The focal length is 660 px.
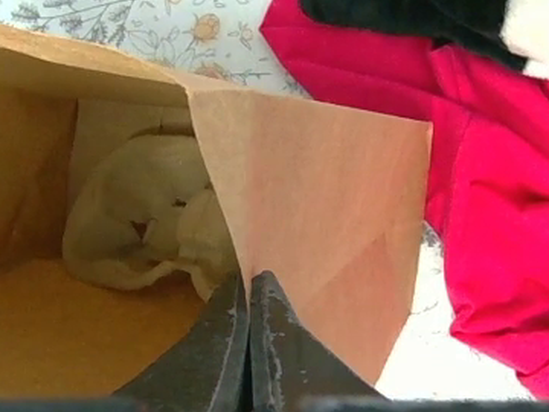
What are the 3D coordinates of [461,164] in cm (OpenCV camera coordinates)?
(10.8, -2.4, 38.4)

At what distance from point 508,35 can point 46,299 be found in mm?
294

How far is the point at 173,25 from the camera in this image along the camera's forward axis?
459mm

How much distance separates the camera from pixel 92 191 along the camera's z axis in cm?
42.7

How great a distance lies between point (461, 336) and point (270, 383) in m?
0.345

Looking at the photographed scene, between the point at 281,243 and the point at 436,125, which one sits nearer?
the point at 281,243

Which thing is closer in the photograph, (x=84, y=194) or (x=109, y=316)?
(x=109, y=316)

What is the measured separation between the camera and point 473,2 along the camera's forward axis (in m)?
0.358

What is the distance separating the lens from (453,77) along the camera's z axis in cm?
38.6

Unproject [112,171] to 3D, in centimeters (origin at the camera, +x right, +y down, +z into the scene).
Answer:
(-10.5, -2.2, 42.2)

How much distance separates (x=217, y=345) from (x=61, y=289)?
334mm

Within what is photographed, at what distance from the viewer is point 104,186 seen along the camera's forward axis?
42.4 cm

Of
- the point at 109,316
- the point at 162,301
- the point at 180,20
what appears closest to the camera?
the point at 109,316

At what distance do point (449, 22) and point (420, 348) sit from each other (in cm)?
20.3

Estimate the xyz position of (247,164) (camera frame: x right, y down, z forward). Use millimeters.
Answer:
(-5, -8, 132)

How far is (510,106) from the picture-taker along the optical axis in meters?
0.381

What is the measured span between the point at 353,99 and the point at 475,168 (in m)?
0.086

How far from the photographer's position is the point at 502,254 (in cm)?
39.5

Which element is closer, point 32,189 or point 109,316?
point 109,316

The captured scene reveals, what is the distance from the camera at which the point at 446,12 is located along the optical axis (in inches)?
14.72

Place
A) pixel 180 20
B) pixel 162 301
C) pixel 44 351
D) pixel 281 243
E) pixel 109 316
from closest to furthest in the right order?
pixel 281 243
pixel 44 351
pixel 109 316
pixel 162 301
pixel 180 20

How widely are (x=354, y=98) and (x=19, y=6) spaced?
0.269 m

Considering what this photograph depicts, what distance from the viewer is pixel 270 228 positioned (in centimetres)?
14.8
